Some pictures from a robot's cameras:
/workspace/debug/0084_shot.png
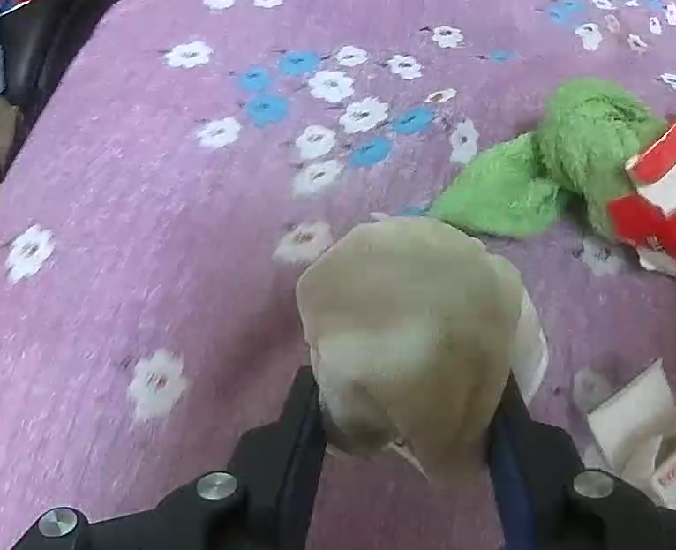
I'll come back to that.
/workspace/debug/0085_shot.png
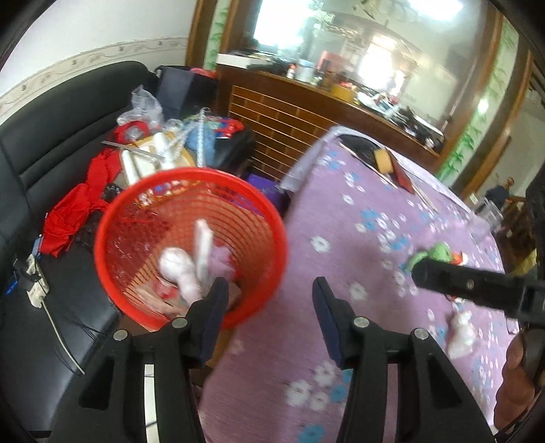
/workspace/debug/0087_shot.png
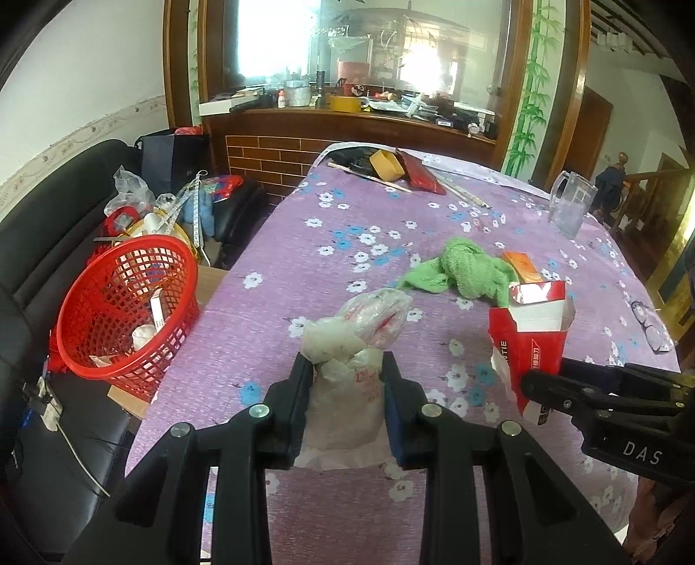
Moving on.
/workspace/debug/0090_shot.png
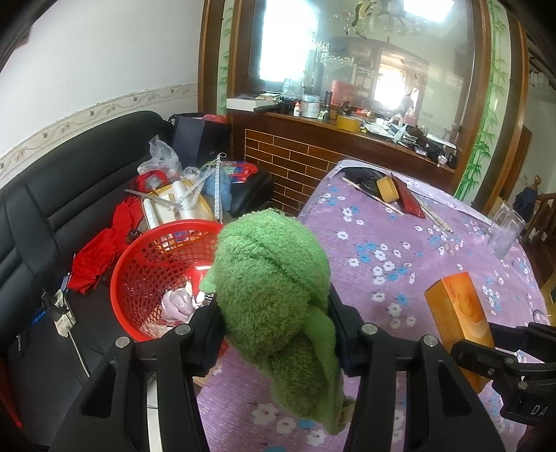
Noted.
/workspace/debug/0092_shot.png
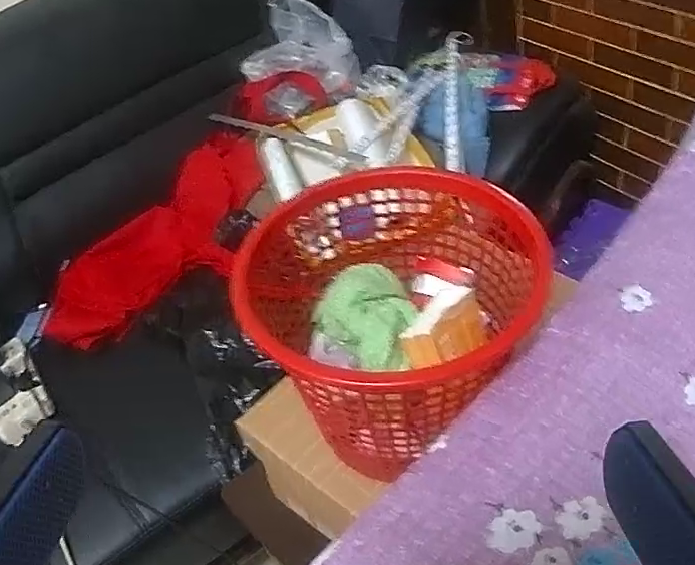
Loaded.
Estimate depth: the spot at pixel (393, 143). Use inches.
roughly 37.8 inches

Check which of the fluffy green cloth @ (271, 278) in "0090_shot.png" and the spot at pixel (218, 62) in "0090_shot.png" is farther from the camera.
the spot at pixel (218, 62) in "0090_shot.png"

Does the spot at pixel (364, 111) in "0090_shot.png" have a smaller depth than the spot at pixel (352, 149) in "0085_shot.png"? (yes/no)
no

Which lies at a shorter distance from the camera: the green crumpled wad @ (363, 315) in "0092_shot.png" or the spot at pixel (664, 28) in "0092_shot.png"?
the green crumpled wad @ (363, 315) in "0092_shot.png"

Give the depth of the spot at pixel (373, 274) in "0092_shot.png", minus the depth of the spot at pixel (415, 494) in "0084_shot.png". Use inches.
11.1 inches

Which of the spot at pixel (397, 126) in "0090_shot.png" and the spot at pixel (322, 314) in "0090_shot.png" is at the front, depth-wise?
the spot at pixel (322, 314) in "0090_shot.png"

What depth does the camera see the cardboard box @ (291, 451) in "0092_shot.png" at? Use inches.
roughly 20.1 inches

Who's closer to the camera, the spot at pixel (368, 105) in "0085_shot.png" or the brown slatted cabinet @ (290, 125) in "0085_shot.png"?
the spot at pixel (368, 105) in "0085_shot.png"

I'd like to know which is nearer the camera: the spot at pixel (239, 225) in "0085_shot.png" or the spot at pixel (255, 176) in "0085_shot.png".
the spot at pixel (239, 225) in "0085_shot.png"

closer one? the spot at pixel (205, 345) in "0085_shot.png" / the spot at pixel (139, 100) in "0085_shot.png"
the spot at pixel (205, 345) in "0085_shot.png"

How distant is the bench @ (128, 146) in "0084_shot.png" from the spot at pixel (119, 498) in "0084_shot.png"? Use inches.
roughly 6.1 inches

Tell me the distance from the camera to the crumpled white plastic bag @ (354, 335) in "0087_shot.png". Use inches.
roughly 4.7 inches

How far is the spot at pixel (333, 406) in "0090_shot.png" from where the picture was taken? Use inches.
roughly 3.0 inches

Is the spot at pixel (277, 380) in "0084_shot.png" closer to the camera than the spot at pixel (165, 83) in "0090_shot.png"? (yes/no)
yes

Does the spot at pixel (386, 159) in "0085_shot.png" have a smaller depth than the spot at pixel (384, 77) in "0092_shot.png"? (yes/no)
yes

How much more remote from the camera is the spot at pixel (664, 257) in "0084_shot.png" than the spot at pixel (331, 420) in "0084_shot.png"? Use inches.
roughly 3.5 inches

